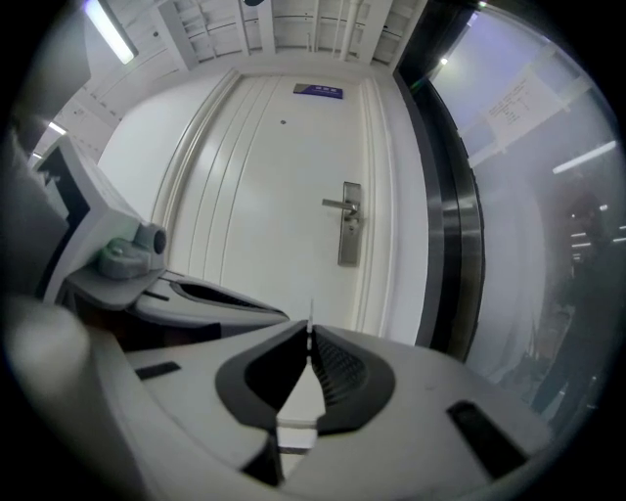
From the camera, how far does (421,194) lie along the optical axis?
0.551m

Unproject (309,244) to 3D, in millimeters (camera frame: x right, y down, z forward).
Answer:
(-11, -13, 530)

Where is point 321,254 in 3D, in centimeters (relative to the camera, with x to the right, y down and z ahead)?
(3.1, 2.6, 52.9)

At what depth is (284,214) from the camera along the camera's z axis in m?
0.533

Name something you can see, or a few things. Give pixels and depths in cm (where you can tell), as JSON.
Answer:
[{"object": "lock plate", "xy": [350, 227], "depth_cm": 53.2}, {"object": "key", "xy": [310, 317]}]

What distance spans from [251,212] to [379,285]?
0.534 metres

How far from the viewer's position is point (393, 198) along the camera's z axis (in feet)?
1.675

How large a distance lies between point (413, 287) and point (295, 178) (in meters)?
0.633

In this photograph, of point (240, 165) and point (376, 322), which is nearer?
point (376, 322)

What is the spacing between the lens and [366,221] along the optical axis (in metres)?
0.527

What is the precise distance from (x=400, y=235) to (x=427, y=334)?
0.412 meters

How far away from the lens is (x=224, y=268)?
1.642 ft

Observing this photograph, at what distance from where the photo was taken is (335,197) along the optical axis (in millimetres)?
553

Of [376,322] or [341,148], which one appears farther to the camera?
[341,148]

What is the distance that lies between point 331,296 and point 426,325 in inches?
16.29

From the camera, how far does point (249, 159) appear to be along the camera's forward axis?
0.546 metres

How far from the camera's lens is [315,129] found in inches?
22.76

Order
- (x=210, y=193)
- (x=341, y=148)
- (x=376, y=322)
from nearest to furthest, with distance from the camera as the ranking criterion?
(x=376, y=322) → (x=210, y=193) → (x=341, y=148)
